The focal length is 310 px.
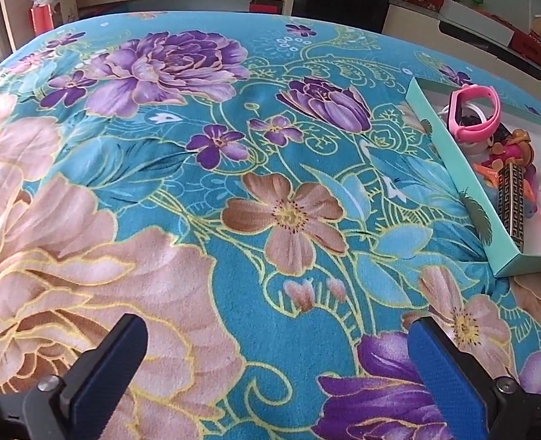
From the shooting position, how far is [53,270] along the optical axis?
0.496ft

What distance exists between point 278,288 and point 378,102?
0.785 ft

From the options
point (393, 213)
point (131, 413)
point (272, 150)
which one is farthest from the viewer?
point (272, 150)

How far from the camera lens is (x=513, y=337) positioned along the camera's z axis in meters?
0.151

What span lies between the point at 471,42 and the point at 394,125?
4.721 feet

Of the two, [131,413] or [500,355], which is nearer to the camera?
[131,413]

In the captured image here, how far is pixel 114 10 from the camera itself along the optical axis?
3.978 feet

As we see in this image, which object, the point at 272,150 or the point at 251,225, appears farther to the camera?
the point at 272,150

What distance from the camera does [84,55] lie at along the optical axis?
12.42 inches

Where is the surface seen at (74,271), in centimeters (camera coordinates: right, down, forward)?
(-11.4, 2.9, 15.4)

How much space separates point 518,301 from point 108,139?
337mm

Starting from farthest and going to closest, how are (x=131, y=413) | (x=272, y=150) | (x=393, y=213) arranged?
(x=272, y=150), (x=393, y=213), (x=131, y=413)

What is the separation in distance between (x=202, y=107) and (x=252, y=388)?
22.1cm

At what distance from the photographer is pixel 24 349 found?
0.122 meters

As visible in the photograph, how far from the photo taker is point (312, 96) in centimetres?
28.8

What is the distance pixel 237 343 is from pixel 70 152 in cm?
19.3

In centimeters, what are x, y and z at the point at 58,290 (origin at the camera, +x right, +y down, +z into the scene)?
(-12.1, 3.9, 14.6)

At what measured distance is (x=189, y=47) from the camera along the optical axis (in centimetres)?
33.4

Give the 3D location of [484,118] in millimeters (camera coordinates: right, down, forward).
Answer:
(192, -93, 223)

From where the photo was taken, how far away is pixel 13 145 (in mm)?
206

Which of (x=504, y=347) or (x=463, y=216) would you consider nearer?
(x=504, y=347)

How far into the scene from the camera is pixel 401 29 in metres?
1.137

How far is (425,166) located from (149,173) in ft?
0.724
